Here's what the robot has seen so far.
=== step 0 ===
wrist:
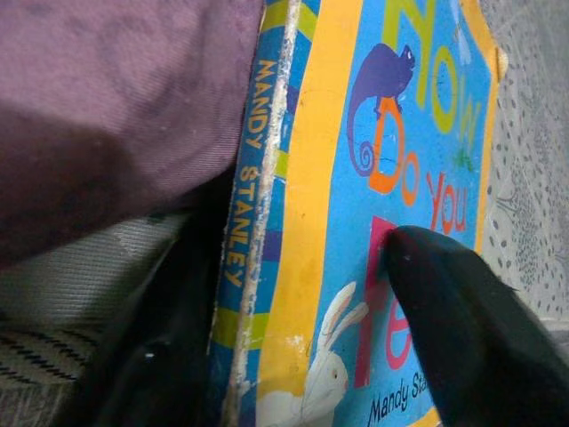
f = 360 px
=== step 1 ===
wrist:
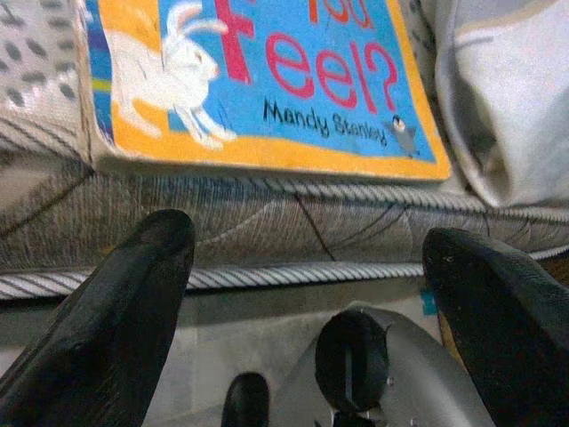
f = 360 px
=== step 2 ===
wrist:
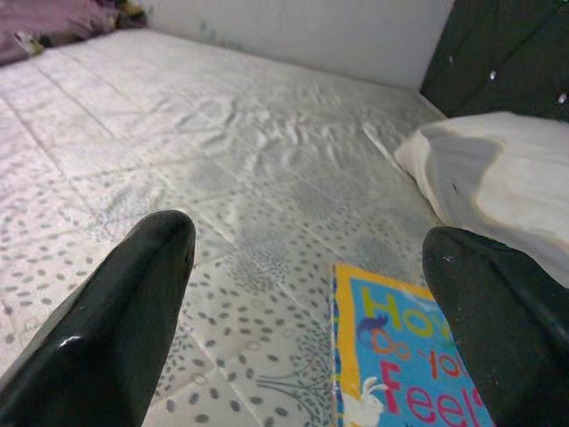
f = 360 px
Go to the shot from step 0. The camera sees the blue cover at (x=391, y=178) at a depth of 11.0 cm.
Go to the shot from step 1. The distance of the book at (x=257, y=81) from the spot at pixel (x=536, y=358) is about 10.7 cm.
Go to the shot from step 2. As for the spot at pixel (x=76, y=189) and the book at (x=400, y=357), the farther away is the spot at pixel (x=76, y=189).
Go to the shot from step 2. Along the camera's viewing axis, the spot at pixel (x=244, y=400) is 25.7 cm out.
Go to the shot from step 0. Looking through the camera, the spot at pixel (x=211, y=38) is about 6.6 cm away.
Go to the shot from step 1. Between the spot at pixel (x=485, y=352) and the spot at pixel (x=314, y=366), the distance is 33.9 cm.
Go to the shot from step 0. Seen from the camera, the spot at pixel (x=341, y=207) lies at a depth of 8.8 cm.
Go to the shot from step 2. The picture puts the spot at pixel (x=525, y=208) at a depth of 38.9 cm.
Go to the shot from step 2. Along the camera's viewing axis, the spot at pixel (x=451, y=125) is 61.0 cm out.
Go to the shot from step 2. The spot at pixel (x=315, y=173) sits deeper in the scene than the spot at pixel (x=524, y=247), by 24.4 cm.
